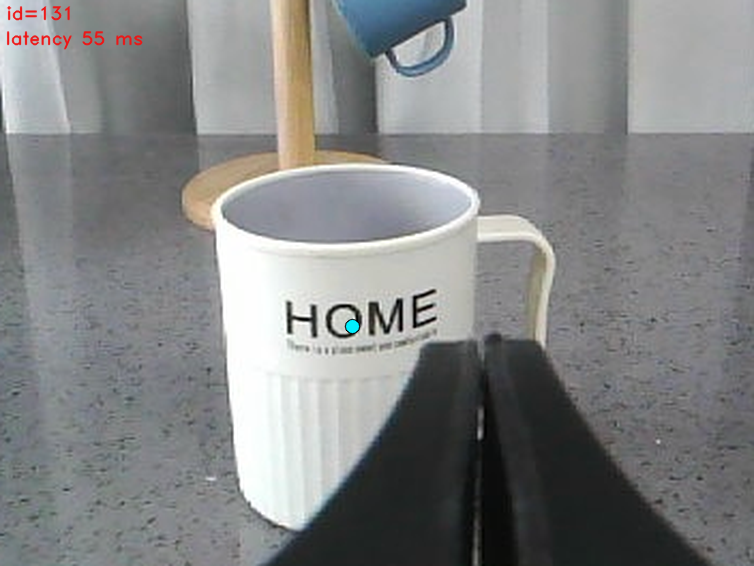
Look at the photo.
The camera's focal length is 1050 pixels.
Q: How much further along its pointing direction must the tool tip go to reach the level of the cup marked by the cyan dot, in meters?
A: I'd say 0.161 m.
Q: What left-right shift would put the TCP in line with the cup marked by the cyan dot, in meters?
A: Something like 0.038 m to the left.
